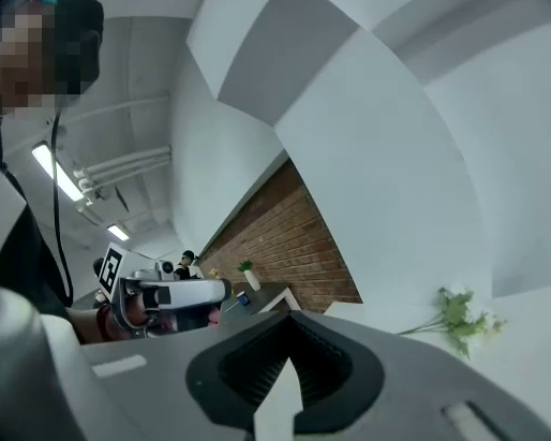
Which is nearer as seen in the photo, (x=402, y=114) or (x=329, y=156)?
(x=402, y=114)

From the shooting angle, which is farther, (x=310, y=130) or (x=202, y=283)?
(x=310, y=130)

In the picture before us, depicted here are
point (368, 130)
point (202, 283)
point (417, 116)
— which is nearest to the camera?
point (202, 283)

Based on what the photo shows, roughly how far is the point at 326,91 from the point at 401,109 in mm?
205

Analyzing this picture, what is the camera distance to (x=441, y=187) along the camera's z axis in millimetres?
247

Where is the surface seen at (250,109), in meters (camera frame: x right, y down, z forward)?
(-0.087, -0.354, 0.473)

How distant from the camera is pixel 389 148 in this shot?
12.23 inches

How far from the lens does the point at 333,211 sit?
0.482 meters

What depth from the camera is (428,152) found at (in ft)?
0.815

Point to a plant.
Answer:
[468,318]

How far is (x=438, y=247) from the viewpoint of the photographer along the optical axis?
0.901ft

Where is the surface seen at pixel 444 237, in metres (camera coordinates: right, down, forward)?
(0.393, 0.033, 0.262)

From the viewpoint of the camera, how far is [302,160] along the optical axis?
50.8cm

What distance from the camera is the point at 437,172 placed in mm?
244

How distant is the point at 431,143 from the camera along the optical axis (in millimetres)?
237

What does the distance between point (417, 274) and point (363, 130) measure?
408 mm

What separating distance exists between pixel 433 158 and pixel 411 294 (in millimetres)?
379

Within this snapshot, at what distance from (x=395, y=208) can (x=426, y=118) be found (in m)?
0.223
